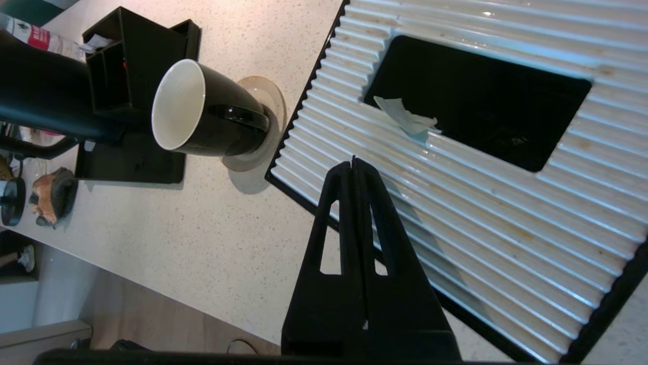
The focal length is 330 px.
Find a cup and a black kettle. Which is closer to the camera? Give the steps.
Cup: pixel (210, 122), depth ≈ 30.3 cm
Black kettle: pixel (46, 103), depth ≈ 49.1 cm
Depths: 30.3 < 49.1
Answer: cup
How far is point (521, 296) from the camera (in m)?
0.095
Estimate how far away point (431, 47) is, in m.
0.122
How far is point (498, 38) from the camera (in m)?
0.108
